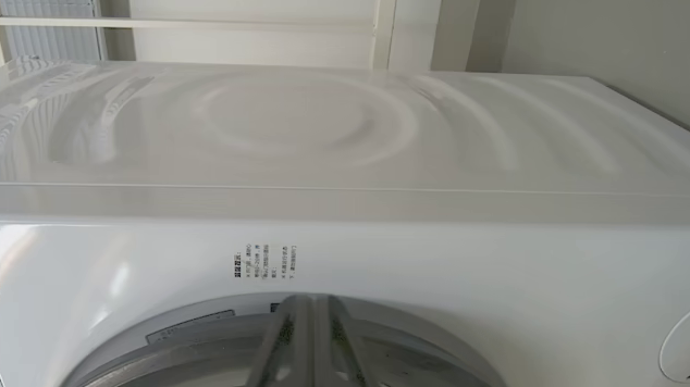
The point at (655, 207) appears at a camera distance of 40.9 centimeters.
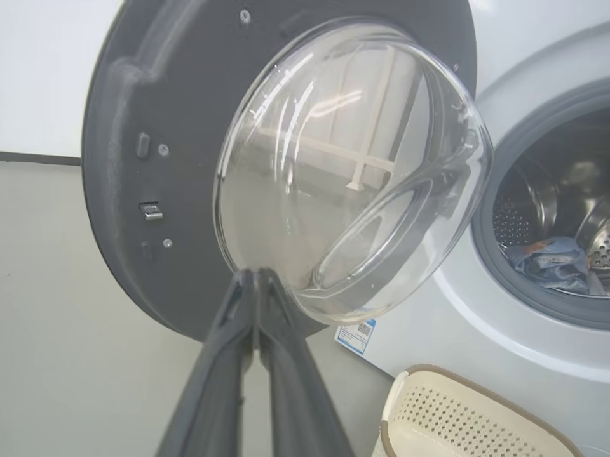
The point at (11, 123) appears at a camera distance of 109.9 centimeters.
